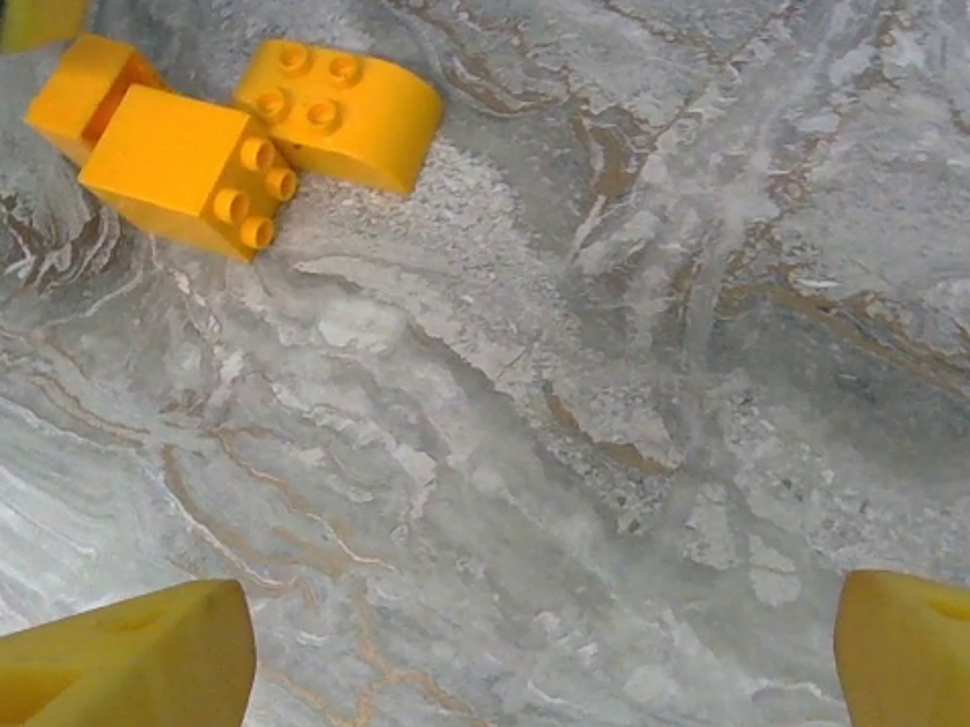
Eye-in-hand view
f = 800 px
To crop away whatever lies beyond the orange-yellow brick at (x=74, y=104), on the side opposite the orange-yellow lego at (x=355, y=119), which edge of the image would you trim, left or right?
[a] left
[b] right
Answer: [a] left
After a horizontal flip of the picture, would the orange-yellow brick at (x=74, y=104) sit further to the left or right than the orange-yellow lego at (x=355, y=119)?
[a] right
[b] left
Answer: [a] right
